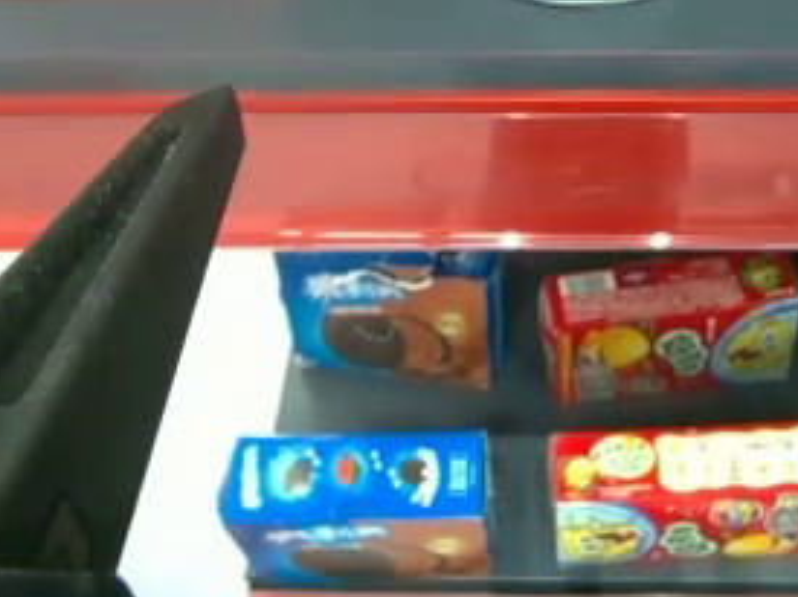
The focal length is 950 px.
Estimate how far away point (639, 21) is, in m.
0.228
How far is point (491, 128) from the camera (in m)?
0.218
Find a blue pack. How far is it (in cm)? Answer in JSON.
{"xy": [343, 505], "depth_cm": 46.7}
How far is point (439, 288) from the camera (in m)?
0.538
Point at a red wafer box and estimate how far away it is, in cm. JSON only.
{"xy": [671, 494], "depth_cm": 47.1}
